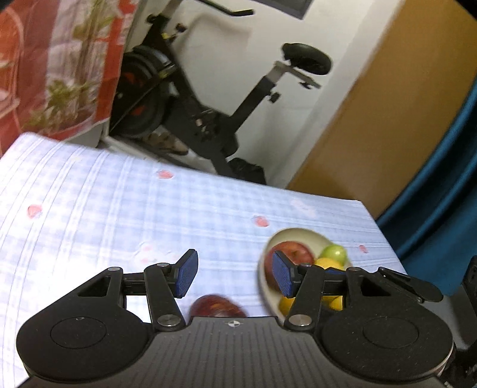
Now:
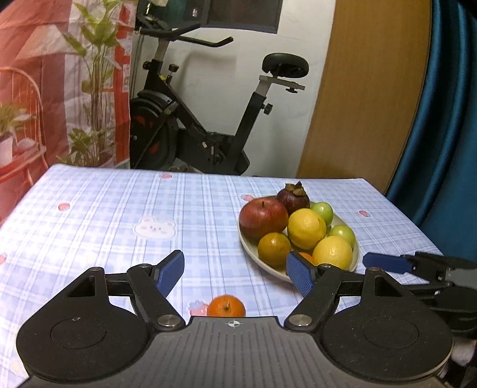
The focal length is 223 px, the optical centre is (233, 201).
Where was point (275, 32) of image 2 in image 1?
[300, 17]
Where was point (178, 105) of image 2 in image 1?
[175, 69]
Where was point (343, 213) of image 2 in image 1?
[345, 248]
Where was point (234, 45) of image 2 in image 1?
[252, 18]
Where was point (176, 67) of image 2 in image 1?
[184, 28]
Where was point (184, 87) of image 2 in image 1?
[186, 50]
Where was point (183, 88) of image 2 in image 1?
[184, 50]
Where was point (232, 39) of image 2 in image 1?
[252, 12]
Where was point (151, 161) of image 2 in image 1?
[132, 124]
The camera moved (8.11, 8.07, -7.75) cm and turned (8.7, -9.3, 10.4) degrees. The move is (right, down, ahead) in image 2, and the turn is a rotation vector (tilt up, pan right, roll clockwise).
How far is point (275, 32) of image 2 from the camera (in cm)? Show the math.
Same point in image 1: (300, 17)
Lens distortion: too large to triangulate
Estimated depth ≈ 94.3 cm
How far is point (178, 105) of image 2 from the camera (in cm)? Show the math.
Same point in image 1: (175, 69)
Lens distortion: too large to triangulate
Estimated depth ≈ 103.6 cm
